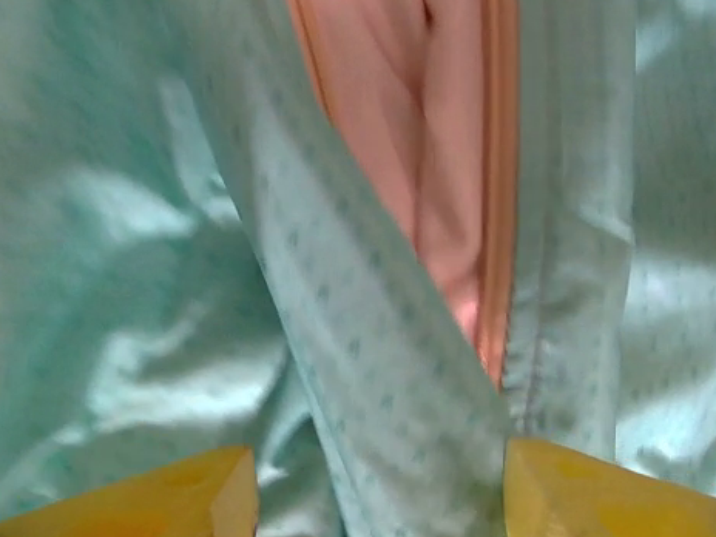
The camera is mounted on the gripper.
[request] is the spot at (493,335) closer than 0.06 meters to the camera
[reply] No.
[request] Which lies at the greater depth: the spot at (528,226) or the spot at (681,164)?
[reply] The spot at (681,164).
[request] What distance separates the spot at (597,493) from the camera?
[reply] 0.073 meters.
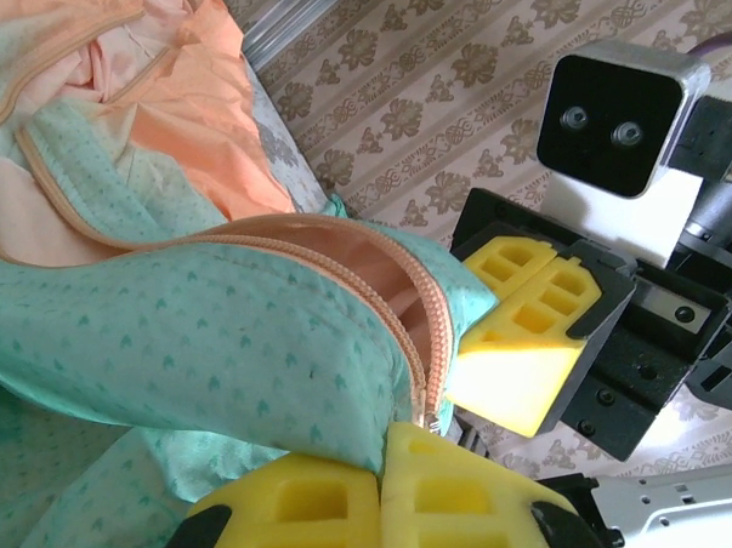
[request] is the spot at (217,306) closer than 0.05 meters to the camera
[reply] No.
[request] Which lies at the greater depth: the spot at (591,51) or the spot at (709,424)?
[reply] The spot at (709,424).
[request] What distance separates the spot at (516,509) from the camera?
[reply] 0.061 meters.
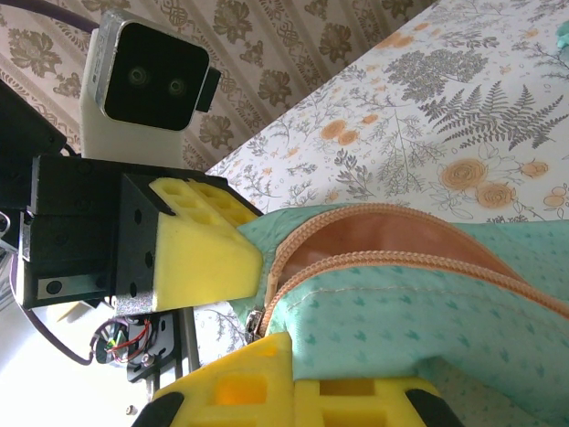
[request] is the spot at (447,141) closer than 0.2 meters to the camera
[reply] No.
[request] Which lies at the greater depth: the spot at (493,314) or the spot at (117,366)?
[reply] The spot at (117,366).
[request] What distance separates the spot at (138,382) from the camera?
[reply] 0.388 meters.
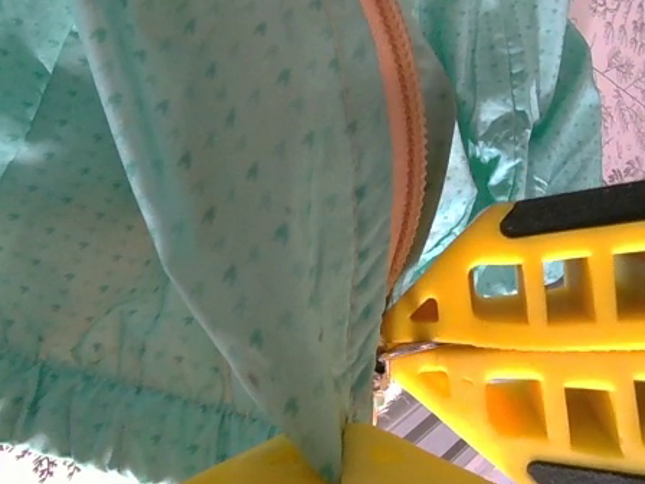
[request] is the spot at (468,115) closer than 0.6 meters to the camera
[reply] Yes.
[request] Which lies at the greater depth: the spot at (547,200) or the spot at (117,252)?
[reply] The spot at (117,252).
[request] What distance separates the spot at (16,160) from the camera?
[reply] 0.149 meters.
